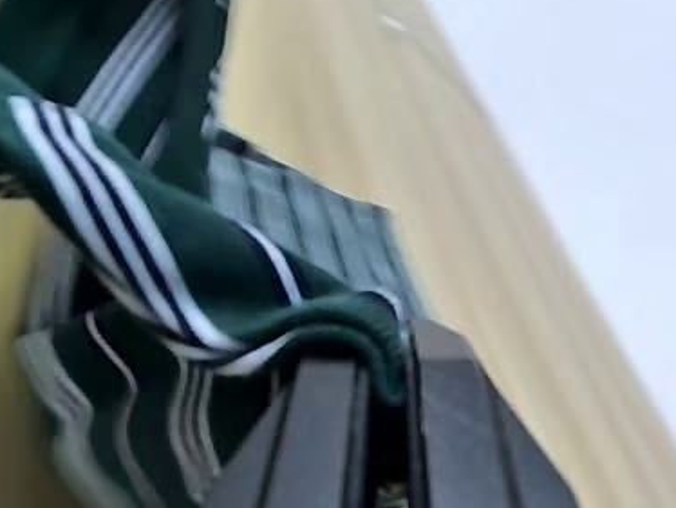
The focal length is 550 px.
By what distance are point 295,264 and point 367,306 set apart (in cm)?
2.3

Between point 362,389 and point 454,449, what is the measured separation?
0.61 inches

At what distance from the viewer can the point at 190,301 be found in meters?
0.090

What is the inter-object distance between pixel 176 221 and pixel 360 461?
51mm

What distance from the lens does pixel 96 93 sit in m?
0.169

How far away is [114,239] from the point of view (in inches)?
3.48

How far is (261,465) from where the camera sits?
63 mm

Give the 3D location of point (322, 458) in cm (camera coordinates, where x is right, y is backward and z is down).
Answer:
(-0.2, -6.3, 2.4)

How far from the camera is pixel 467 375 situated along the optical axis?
74 mm

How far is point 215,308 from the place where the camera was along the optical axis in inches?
3.60

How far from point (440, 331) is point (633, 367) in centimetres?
71.6

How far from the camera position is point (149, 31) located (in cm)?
17.6

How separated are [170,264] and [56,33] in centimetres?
12.3

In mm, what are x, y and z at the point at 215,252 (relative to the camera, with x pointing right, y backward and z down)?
(-21, -93, 0)

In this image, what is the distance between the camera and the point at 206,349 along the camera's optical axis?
0.280ft

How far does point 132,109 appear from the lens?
0.170m

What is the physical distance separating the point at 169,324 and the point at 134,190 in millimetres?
23

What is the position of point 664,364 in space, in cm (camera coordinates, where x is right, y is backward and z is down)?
(39.8, -66.4, 13.5)
